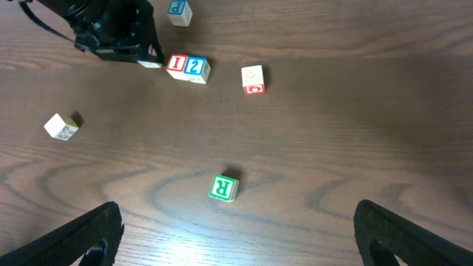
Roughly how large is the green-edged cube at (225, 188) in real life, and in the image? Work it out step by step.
True size ≈ 3.3 cm
Endpoints: (211, 184), (235, 191)
Size in pixels = √((235 - 211)² + (191 - 184)²) = 25 px
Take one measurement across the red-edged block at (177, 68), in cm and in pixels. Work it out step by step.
True size ≈ 3.8 cm
Endpoints: (177, 54), (177, 78)
Size in pixels = 78 - 54 = 24 px
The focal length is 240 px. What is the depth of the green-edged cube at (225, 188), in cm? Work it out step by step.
Distance from the camera = focal length × true size / size in pixels = 240 × 3.3 / 25 = 31.7 cm
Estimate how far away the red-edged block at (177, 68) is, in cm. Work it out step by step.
Distance from the camera = focal length × true size / size in pixels = 240 × 3.8 / 24 = 38.0 cm
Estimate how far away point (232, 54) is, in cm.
39.6
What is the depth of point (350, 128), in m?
0.330
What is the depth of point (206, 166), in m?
0.356
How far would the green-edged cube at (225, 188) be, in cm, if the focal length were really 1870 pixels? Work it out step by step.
Distance from the camera = focal length × true size / size in pixels = 1870 × 3.3 / 25 = 246.8 cm
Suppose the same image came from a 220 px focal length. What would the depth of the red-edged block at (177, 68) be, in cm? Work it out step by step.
Distance from the camera = focal length × true size / size in pixels = 220 × 3.8 / 24 = 34.8 cm
